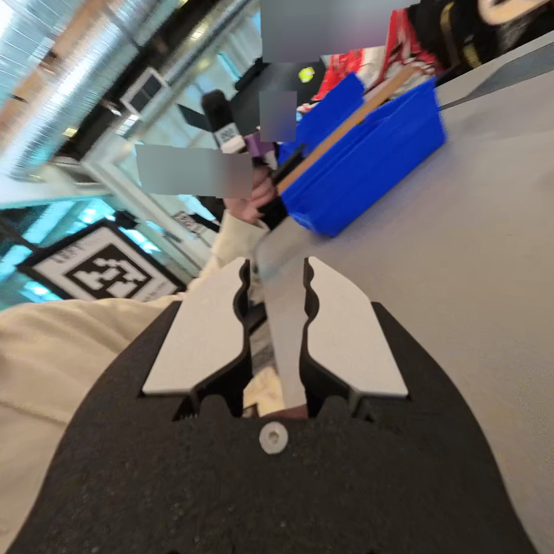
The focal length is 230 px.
Which is more close to camera, the spot at pixel [37, 135] or the spot at pixel [181, 123]? Answer in a sentence. -> Of the spot at pixel [37, 135] and the spot at pixel [181, 123], the shallower in depth is the spot at pixel [37, 135].
Can you tell how far the spot at pixel [445, 421] is from the camera? Answer in a sentence. -> From the viewpoint of this photo, the spot at pixel [445, 421] is 56 millimetres away.
Say which is more distant from the camera: the spot at pixel [477, 99] or the spot at pixel [227, 327]. Answer in a sentence. -> Of the spot at pixel [477, 99] and the spot at pixel [227, 327], the one sitting further away is the spot at pixel [477, 99].
Work out how much farther the spot at pixel [355, 274] lies from the camera than the spot at pixel [488, 288] does. Answer in a sentence. -> Compared with the spot at pixel [488, 288], the spot at pixel [355, 274] is farther from the lens by 131 millimetres.
